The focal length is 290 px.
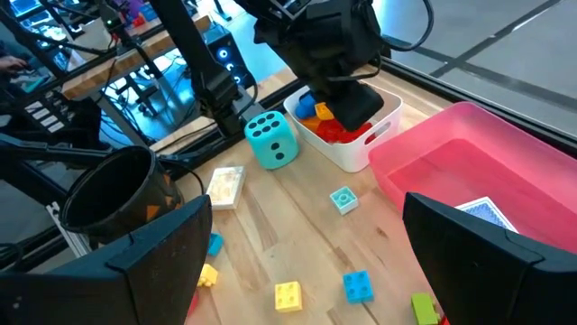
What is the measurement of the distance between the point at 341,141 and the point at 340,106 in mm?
156

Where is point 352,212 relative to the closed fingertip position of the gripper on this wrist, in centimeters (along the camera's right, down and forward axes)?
(9.2, 6.3, 35.3)

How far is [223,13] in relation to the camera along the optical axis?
11.419 ft

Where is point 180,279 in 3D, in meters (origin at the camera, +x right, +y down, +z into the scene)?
(-0.029, 0.033, 0.080)

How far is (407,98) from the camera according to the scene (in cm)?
60.2

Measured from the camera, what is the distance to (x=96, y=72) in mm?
1388

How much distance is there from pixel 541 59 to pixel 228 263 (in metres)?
2.18

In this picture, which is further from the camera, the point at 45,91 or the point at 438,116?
the point at 45,91

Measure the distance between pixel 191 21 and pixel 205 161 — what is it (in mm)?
289

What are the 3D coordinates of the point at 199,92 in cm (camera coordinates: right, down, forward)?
(-17.0, -13.2, 56.9)

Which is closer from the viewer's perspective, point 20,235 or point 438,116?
point 438,116

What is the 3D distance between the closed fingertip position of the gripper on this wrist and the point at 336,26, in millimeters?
255

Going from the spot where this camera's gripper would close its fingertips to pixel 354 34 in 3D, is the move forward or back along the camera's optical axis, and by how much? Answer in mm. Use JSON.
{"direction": "forward", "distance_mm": 195}

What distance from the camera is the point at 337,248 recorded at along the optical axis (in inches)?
16.92

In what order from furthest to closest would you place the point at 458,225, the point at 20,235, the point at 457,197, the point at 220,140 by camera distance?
the point at 20,235 > the point at 220,140 > the point at 457,197 > the point at 458,225

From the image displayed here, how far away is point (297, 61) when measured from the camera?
37.2 centimetres

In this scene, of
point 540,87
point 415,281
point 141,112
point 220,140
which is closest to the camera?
point 415,281

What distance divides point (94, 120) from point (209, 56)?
1579 millimetres

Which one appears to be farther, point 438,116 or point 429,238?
point 438,116

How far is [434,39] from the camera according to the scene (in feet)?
7.25

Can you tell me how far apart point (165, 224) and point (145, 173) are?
54.1cm

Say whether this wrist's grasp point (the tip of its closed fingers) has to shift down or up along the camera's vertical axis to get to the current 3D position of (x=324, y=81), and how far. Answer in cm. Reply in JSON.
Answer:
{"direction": "up", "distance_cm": 12.6}

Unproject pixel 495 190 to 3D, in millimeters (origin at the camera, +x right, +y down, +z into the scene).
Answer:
(297, 42, 415)

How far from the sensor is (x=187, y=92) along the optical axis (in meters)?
2.72

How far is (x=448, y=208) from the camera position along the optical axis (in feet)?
0.29

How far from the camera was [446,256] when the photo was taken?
8.3 centimetres

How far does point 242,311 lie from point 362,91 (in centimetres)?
34.4
